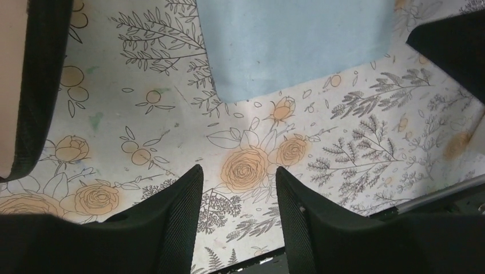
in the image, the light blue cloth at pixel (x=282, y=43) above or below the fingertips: above
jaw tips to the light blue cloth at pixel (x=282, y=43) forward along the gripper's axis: 0.070m
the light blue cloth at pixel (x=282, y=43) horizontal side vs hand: right
